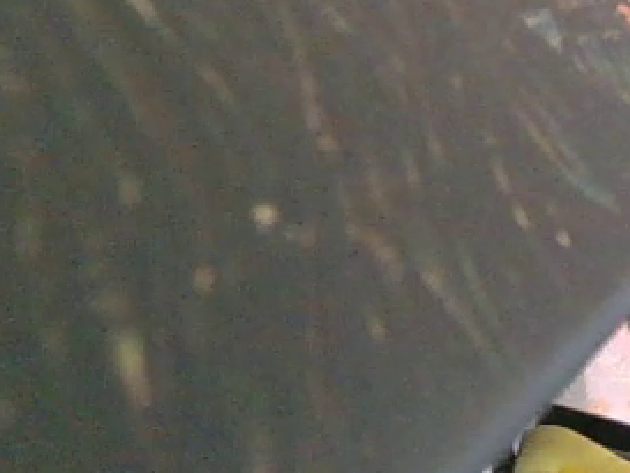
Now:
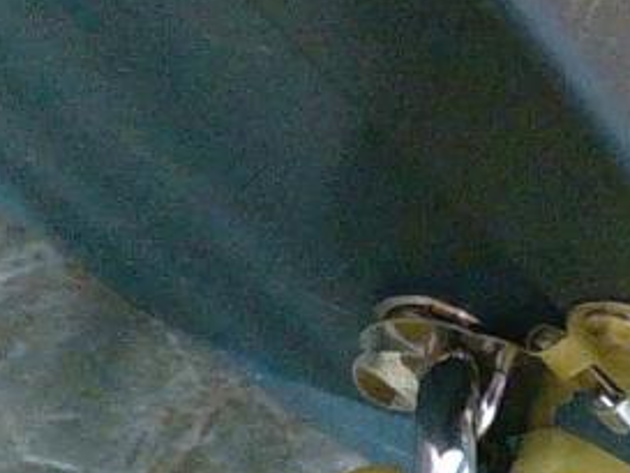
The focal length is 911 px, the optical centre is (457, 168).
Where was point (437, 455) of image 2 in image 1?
moved
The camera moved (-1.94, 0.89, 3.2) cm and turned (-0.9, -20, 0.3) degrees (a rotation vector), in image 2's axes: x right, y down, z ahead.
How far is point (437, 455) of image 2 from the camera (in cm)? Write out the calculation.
In image 1: it moved, so can't triangulate
Depth by eye ≈ 6.8 cm
